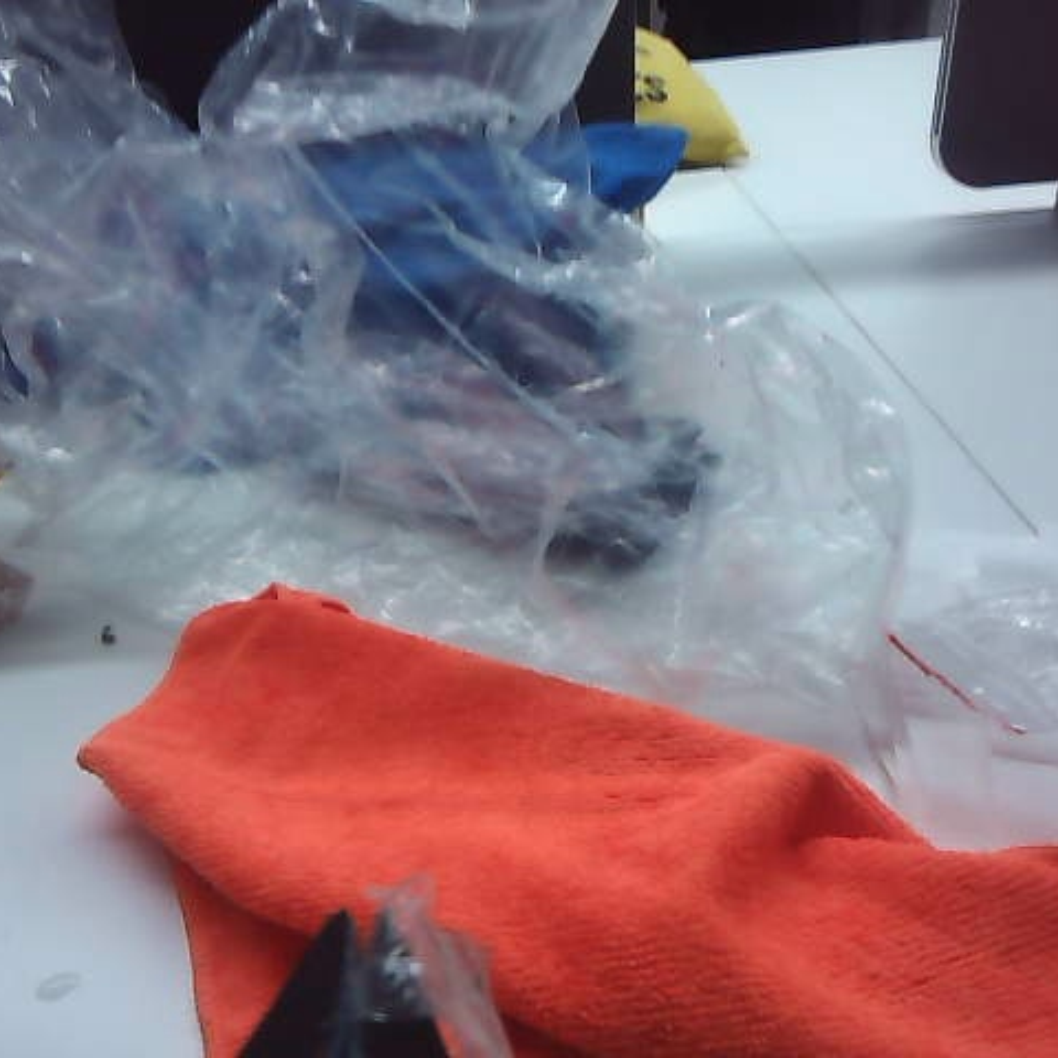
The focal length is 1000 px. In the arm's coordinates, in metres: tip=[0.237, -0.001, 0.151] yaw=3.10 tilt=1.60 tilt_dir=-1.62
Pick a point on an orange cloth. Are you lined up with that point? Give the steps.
Orange cloth: pixel (622, 862)
Spot straight below the gripper: below the picture
Gap right in the picture ~ 0.034 m
Gap up in the picture ~ 0.098 m
Picture right, in the arm's axes = (cos(yaw), sin(yaw)) = (cos(3.10), sin(3.10)) = (-0.999, 0.042)
Picture up, in the arm's axes = (-sin(yaw), cos(yaw)) = (-0.042, -0.999)
Move = gap right * picture right + gap up * picture up = 0.034 * (-0.999, 0.042) + 0.098 * (-0.042, -0.999) = (-0.038, -0.096) m
Goal = tip + move = (0.237, -0.001) + (-0.038, -0.096) = (0.199, -0.097) m
Length of the move = sqrt((-0.038)**2 + (-0.096)**2) = 0.103 m
Lined up (within 0.02 m)? 0.103 >= 0.02, so no
